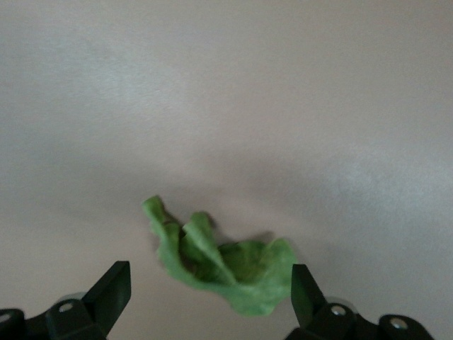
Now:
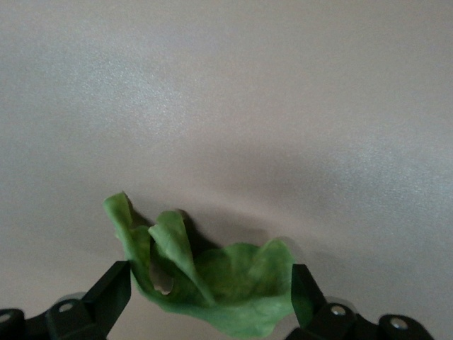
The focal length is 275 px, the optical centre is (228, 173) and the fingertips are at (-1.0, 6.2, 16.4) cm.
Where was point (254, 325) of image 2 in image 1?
[260, 304]
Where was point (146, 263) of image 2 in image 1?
[175, 252]
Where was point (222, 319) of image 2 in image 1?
[238, 296]
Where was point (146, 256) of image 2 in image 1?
[176, 247]
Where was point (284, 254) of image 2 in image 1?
[286, 251]
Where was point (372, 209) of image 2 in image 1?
[354, 219]
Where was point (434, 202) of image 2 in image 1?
[400, 216]
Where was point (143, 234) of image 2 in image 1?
[174, 229]
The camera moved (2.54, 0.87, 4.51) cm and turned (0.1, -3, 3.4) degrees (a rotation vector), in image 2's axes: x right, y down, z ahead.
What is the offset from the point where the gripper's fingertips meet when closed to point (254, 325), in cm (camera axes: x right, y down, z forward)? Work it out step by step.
Match in image 1: (260, 304)
Lens distortion: small
Without the rotation = (260, 304) rotated by (-0.1, 3, -3.4) degrees = (283, 303)
Shift in x = 283 - 254 = 29 px
Pixels from centre = 283 - 228 = 55 px
Depth = (focal length * move right - pixels from centre * move ahead) / shift = (275 * 2.54 - 55 * 4.51) / 29 = (698.5 - 248.05) / 29 = 450.45 / 29 = 15.5 cm
Right of the camera = (x - centre x) * depth / focal length = (254 - 228) * 15.5 / 275 = 1.5 cm
Down from the camera = (y - centre y) * depth / focal length = (325 - 173) * 15.5 / 275 = 8.6 cm
From the fingertips = (right, down, depth) - fingertips = (1.5, 8.6, 15.5) - (-1.0, 6.2, 16.4) = (2.5, 2.4, -0.9) cm
Would the fingertips close on that exact spot? no
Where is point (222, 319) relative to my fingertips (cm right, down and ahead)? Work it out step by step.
Match in image 1: (238, 296)
Lens distortion: small
Without the rotation = (238, 296) rotated by (-0.1, 3, -3.4) degrees = (260, 296)
Shift in x = 260 - 222 = 38 px
Pixels from centre = 260 - 228 = 32 px
Depth = (focal length * move right - pixels from centre * move ahead) / shift = (275 * 2.54 - 32 * 4.51) / 38 = (698.5 - 144.32) / 38 = 554.18 / 38 = 14.6 cm
Right of the camera = (x - centre x) * depth / focal length = (222 - 228) * 14.6 / 275 = -0.3 cm
Down from the camera = (y - centre y) * depth / focal length = (319 - 173) * 14.6 / 275 = 7.8 cm
From the fingertips = (right, down, depth) - fingertips = (-0.3, 7.8, 14.6) - (-1.0, 6.2, 16.4) = (0.7, 1.6, -1.8) cm
Would the fingertips close on that exact spot? maybe
